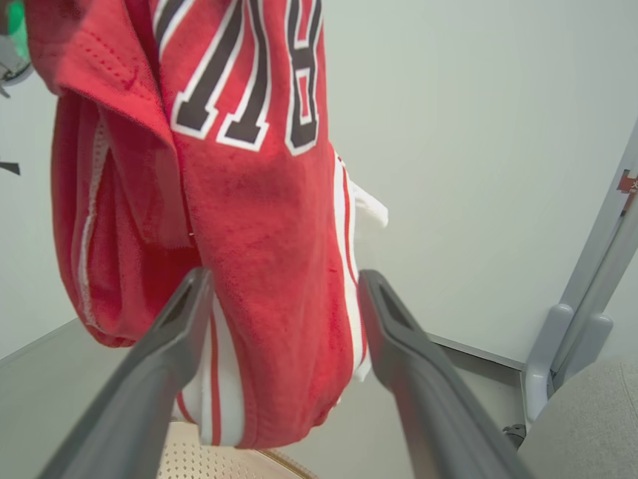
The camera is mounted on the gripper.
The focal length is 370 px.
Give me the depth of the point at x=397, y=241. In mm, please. It's roughly 823 millimeters from the lens.
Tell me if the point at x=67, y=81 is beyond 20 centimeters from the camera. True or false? False.
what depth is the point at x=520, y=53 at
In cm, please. Roughly 63.9 centimeters.
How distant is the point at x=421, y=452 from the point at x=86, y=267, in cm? ~11.4 centimeters
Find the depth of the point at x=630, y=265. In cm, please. The camera is 68.3 centimeters from the point at x=630, y=265.
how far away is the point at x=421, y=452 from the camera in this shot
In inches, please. I'd estimate 2.6 inches.
